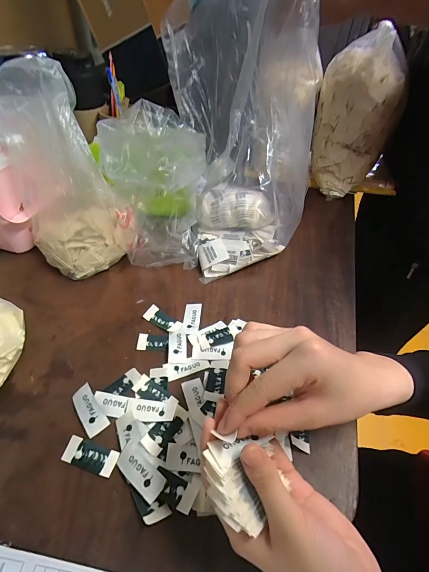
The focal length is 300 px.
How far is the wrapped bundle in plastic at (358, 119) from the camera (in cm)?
54.2
